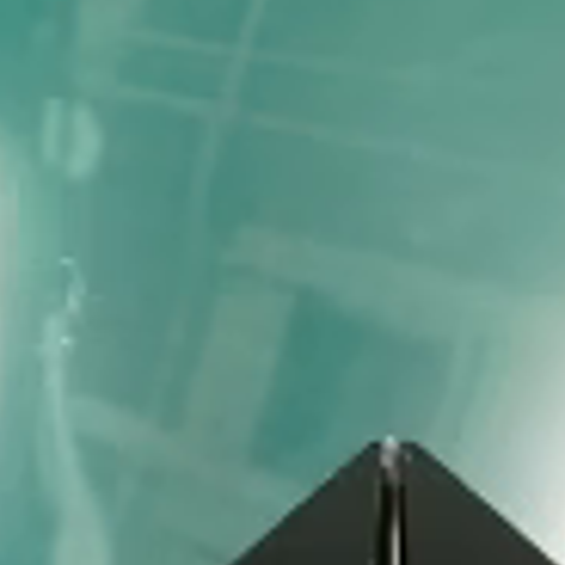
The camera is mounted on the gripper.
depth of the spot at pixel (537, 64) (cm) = 42.8
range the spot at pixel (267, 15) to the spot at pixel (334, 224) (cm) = 8.4
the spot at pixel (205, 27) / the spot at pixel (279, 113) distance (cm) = 5.0
